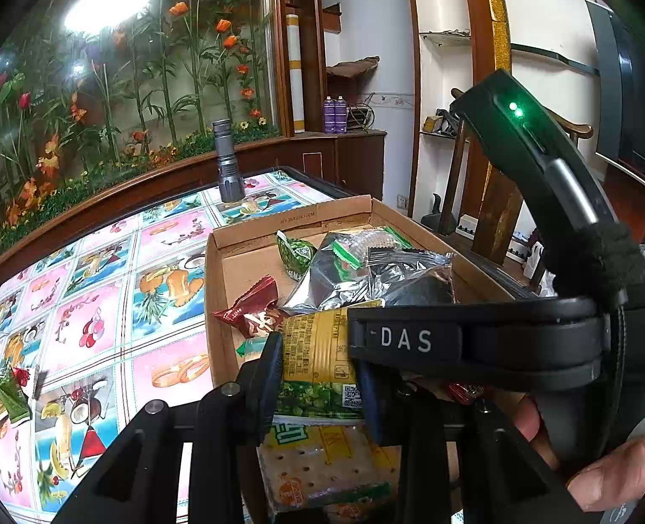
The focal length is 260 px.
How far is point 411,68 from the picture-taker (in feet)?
3.65

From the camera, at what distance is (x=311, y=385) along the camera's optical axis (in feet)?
0.31

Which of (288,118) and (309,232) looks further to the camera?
(288,118)

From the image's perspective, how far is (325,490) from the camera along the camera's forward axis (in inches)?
2.86

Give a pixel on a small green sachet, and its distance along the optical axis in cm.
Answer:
[295, 250], 21.4 cm

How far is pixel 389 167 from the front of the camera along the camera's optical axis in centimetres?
156.7

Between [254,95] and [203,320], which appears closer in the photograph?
[203,320]

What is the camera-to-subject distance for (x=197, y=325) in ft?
0.67

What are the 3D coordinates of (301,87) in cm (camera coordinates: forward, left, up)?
(131.1, 12.1, 104.8)

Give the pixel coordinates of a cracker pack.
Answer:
(321, 469)

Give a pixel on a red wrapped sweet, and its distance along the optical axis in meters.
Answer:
(253,307), 0.164 meters

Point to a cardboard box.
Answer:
(213, 291)

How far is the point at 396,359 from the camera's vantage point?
0.233 feet

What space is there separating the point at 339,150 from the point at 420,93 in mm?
554

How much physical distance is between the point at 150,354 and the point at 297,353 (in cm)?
15.7

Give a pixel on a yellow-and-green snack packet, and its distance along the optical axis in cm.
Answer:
[318,359], 9.9 cm

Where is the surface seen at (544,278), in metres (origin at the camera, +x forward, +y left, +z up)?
(0.635, -0.743, -0.047)

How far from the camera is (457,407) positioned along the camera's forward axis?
0.219ft

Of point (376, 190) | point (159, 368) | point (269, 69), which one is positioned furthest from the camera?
point (376, 190)

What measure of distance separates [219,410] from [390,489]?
0.251ft

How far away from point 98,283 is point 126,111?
1.07m

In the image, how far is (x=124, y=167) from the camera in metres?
0.89
